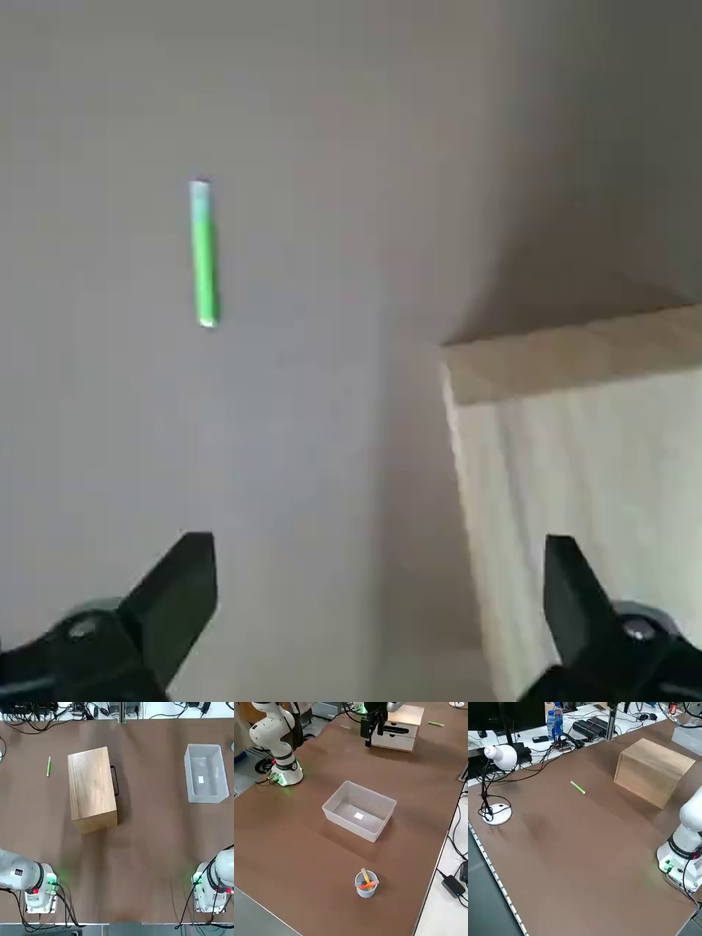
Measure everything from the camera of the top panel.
Shift needed to aim at the stick @ (205, 272), excluding any forward motion? Reply in plain English. Answer: Go 7.6 inches left and 3.3 inches up.
Robot, how far forward along the tool axis is the stick @ (205, 272) from your fingertips? Reply in plain English. Answer: Looks like 15.2 inches.
